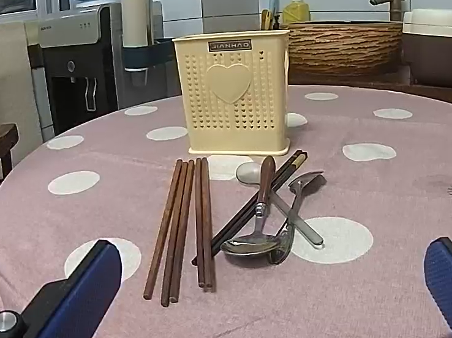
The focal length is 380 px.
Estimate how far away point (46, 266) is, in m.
0.258
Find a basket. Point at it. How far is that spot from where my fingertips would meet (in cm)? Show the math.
Where the fingertips would meet: pixel (275, 238), depth ≈ 12.9 cm
Basket: pixel (231, 75), depth ≈ 45.2 cm
Forward = object depth - fingertip depth = 45.2 - 12.9 = 32.3 cm
Right of the fingertips ≈ -5.0 cm
Down from the fingertips ≈ -10.8 cm
Distance = √(forward² + right² + down²) = √(32.3² + (-5.0)² + (-10.8)²) = 34.4 cm
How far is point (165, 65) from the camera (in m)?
1.210
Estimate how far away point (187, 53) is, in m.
0.450
